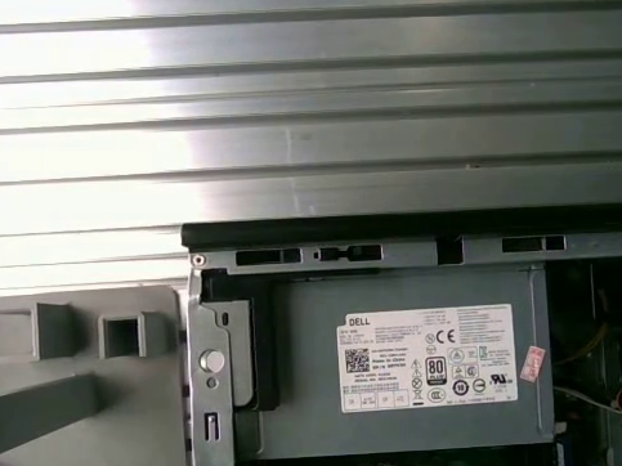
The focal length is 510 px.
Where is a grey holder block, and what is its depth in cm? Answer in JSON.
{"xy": [52, 321], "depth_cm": 34.7}
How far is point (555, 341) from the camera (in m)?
0.373
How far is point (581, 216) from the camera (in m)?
0.213
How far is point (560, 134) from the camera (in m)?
0.384
